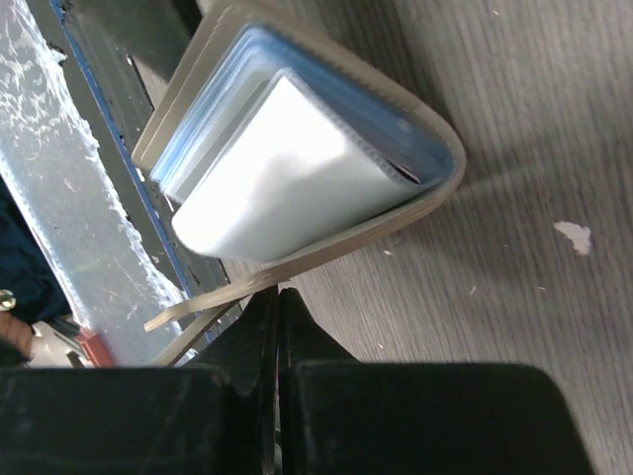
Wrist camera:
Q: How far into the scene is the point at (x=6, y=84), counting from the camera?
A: 40.6 centimetres.
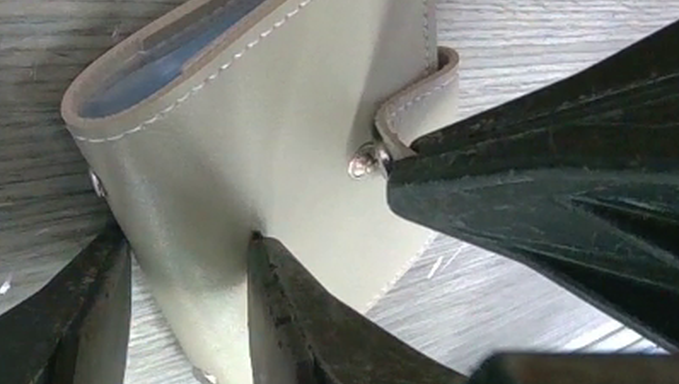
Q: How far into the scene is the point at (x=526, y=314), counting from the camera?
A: 35.7 centimetres.
